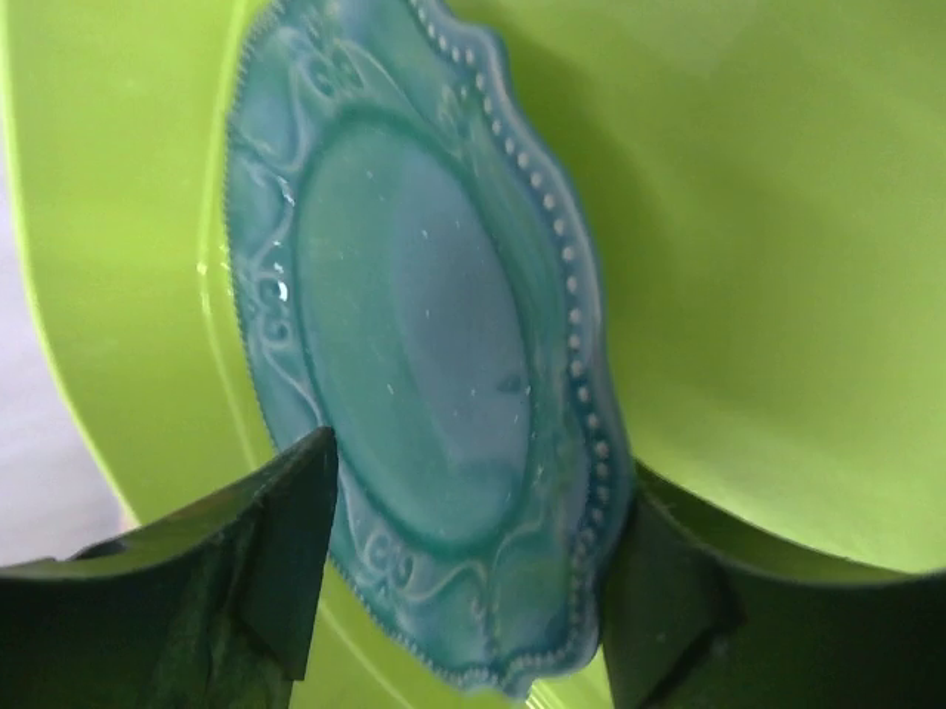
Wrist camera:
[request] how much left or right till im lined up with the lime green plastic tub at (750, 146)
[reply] 0.063 meters to the right.
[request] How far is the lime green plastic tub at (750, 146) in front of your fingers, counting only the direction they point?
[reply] Around 0.034 meters.
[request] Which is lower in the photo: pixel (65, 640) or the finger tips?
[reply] Pixel (65, 640).
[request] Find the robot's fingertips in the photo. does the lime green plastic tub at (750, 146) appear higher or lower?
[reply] Higher.
